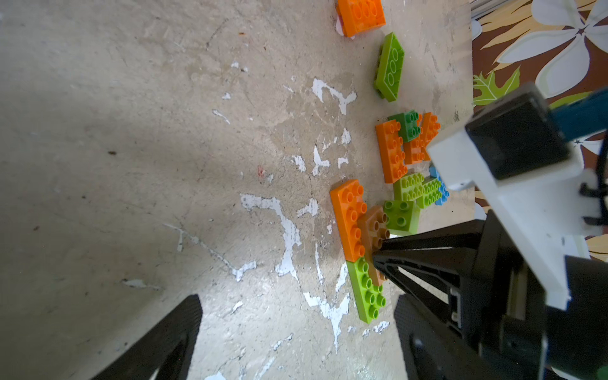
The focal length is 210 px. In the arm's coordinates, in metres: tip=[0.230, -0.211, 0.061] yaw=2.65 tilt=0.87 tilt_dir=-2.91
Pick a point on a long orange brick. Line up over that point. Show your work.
Long orange brick: at (348, 217)
Where the gripper would land: (247, 276)
Gap right in the image ~ 0.088 m
Gap up in the image ~ 0.031 m
Image right, in the arm's axes = (cos(yaw), sin(yaw)) = (cos(2.65), sin(2.65)) = (-0.882, 0.472)
Image up, in the arm's axes = (-sin(yaw), cos(yaw)) = (-0.472, -0.882)
Move = gap right * image right + gap up * image up = 0.088 * (-0.882, 0.472) + 0.031 * (-0.472, -0.882) = (-0.092, 0.014) m
Target = tip + move = (0.230, -0.211) + (-0.092, 0.014) = (0.138, -0.197) m
Distance to move = sqrt((-0.092)**2 + 0.014**2) = 0.093 m
Lined up to begin with (within 0.02 m)? 0.093 >= 0.02, so no
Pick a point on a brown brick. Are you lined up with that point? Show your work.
Brown brick: at (375, 227)
Where the gripper would land: (247, 276)
Gap right in the image ~ 0.118 m
Gap up in the image ~ 0.021 m
Image right, in the arm's axes = (cos(yaw), sin(yaw)) = (cos(2.65), sin(2.65)) = (-0.882, 0.472)
Image up, in the arm's axes = (-sin(yaw), cos(yaw)) = (-0.472, -0.882)
Move = gap right * image right + gap up * image up = 0.118 * (-0.882, 0.472) + 0.021 * (-0.472, -0.882) = (-0.114, 0.037) m
Target = tip + move = (0.230, -0.211) + (-0.114, 0.037) = (0.116, -0.174) m
Distance to move = sqrt((-0.114)**2 + 0.037**2) = 0.120 m
Lined up (within 0.02 m)? 0.120 >= 0.02, so no
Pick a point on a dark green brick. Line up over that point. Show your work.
Dark green brick: at (410, 126)
Where the gripper would land: (247, 276)
Gap right in the image ~ 0.195 m
Gap up in the image ~ 0.126 m
Image right, in the arm's axes = (cos(yaw), sin(yaw)) = (cos(2.65), sin(2.65)) = (-0.882, 0.472)
Image up, in the arm's axes = (-sin(yaw), cos(yaw)) = (-0.472, -0.882)
Move = gap right * image right + gap up * image up = 0.195 * (-0.882, 0.472) + 0.126 * (-0.472, -0.882) = (-0.231, -0.019) m
Target = tip + move = (0.230, -0.211) + (-0.231, -0.019) = (-0.001, -0.230) m
Distance to move = sqrt((-0.231)**2 + (-0.019)**2) = 0.232 m
Lined up to begin with (within 0.02 m)? 0.232 >= 0.02, so no
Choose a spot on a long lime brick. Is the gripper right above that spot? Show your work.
Long lime brick: at (366, 293)
Where the gripper would land: (247, 276)
Gap right in the image ~ 0.120 m
Gap up in the image ~ -0.038 m
Image right, in the arm's axes = (cos(yaw), sin(yaw)) = (cos(2.65), sin(2.65)) = (-0.882, 0.472)
Image up, in the arm's axes = (-sin(yaw), cos(yaw)) = (-0.472, -0.882)
Move = gap right * image right + gap up * image up = 0.120 * (-0.882, 0.472) + (-0.038) * (-0.472, -0.882) = (-0.088, 0.090) m
Target = tip + move = (0.230, -0.211) + (-0.088, 0.090) = (0.142, -0.121) m
Distance to move = sqrt((-0.088)**2 + 0.090**2) = 0.126 m
Lined up (within 0.02 m)? 0.126 >= 0.02, so no
